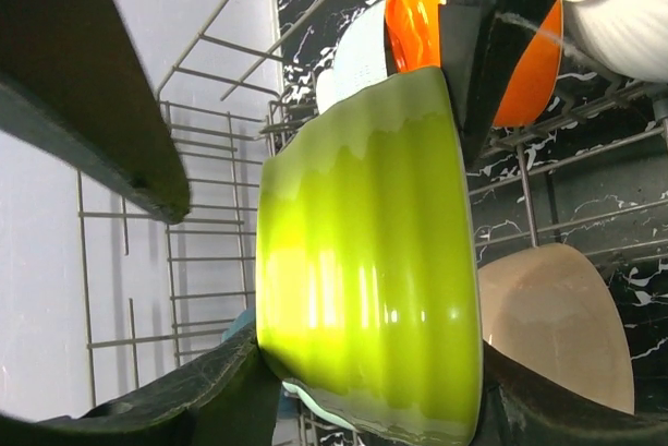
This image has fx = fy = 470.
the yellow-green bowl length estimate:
7.9 cm.
